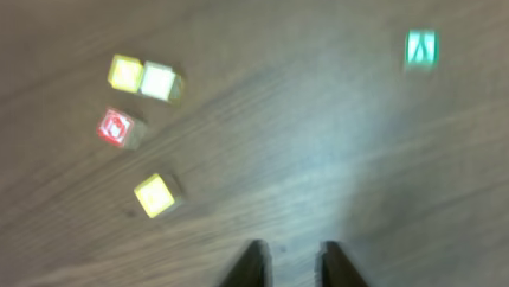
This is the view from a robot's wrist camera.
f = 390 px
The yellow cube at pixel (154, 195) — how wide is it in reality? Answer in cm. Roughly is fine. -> 3
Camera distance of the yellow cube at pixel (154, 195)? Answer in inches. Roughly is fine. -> 15
